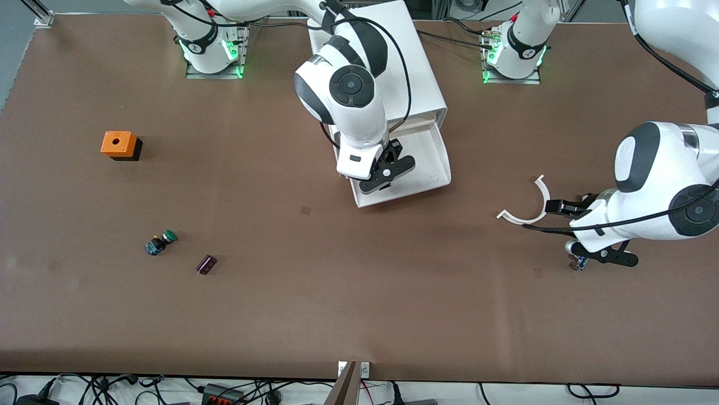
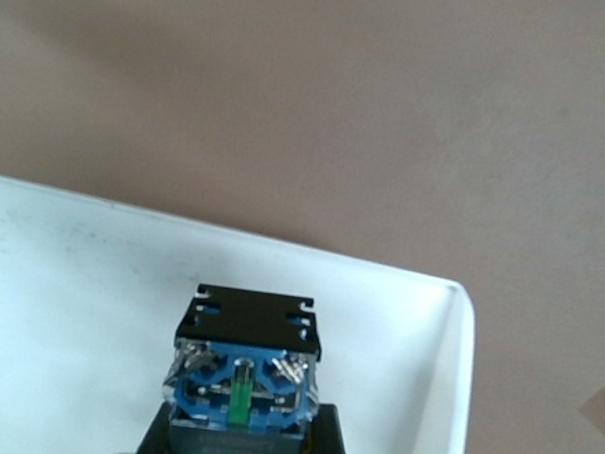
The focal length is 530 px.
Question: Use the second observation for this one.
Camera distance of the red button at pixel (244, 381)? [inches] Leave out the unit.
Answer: 5.2

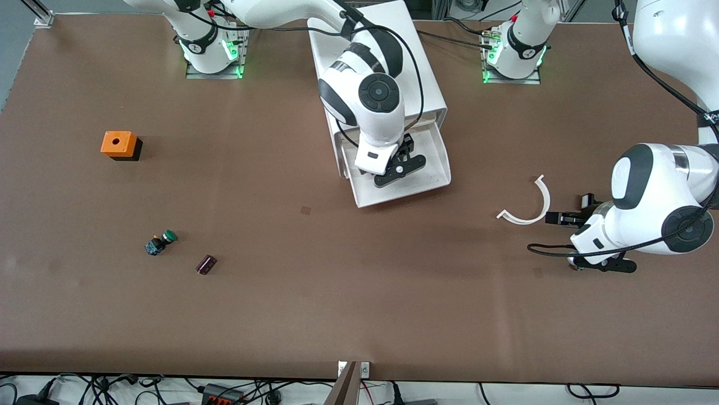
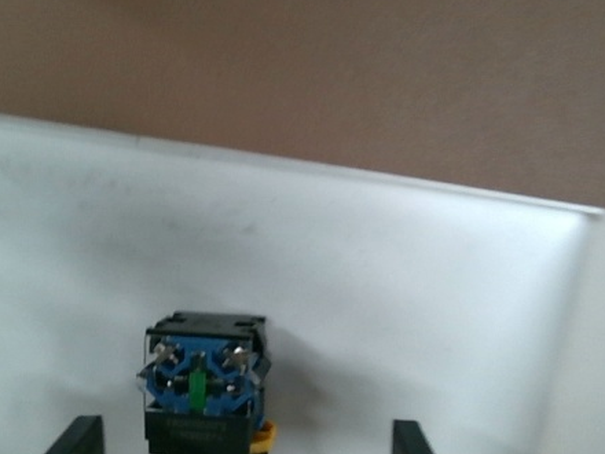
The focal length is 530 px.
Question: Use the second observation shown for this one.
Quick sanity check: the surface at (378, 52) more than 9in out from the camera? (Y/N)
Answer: Y

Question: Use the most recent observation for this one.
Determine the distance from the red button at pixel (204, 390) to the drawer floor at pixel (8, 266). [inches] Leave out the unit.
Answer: 3.9

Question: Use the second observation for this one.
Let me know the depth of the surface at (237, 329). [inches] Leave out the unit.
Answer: 5.6

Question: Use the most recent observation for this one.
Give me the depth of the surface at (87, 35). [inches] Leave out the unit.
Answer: 12.4

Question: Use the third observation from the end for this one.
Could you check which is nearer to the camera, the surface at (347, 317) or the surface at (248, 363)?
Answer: surface at (248, 363)

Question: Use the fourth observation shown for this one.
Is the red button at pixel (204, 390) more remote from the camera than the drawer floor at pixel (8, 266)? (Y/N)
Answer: N

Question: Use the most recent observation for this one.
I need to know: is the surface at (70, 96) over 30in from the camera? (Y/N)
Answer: N

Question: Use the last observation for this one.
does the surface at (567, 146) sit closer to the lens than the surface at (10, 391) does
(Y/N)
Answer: N

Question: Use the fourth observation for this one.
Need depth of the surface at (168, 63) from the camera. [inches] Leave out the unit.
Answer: 12.3

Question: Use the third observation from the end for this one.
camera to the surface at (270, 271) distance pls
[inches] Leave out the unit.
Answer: 9.1

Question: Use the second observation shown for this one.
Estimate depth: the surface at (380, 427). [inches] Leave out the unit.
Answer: 9.2

